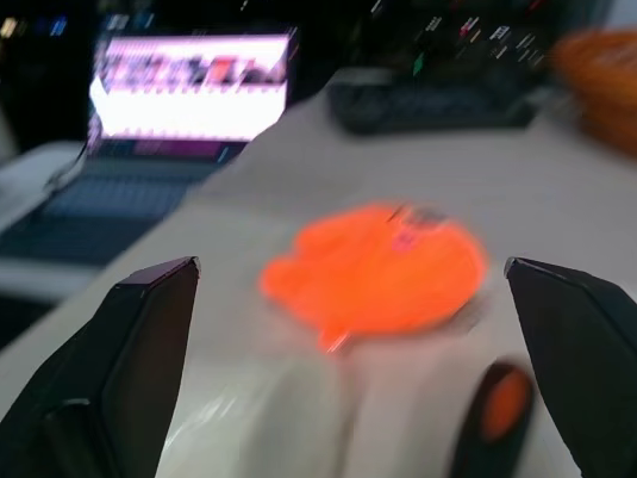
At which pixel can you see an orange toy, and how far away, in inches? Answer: [378, 268], 9.6 inches
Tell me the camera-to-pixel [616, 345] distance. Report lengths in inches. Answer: about 2.8 inches
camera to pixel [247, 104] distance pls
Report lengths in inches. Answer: about 27.6 inches
